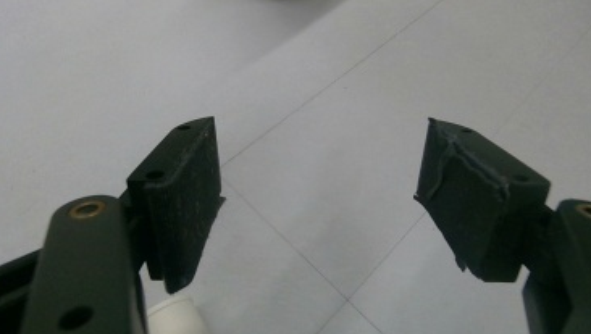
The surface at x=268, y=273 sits 155 millimetres from the camera.
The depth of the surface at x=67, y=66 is 230 millimetres.
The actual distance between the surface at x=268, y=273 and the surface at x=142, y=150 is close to 98 millimetres.
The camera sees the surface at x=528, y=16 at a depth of 252 millimetres.
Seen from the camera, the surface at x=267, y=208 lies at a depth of 172 millimetres.
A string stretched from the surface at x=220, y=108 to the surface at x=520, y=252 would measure 169 millimetres.
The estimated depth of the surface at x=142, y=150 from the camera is 192 millimetres.
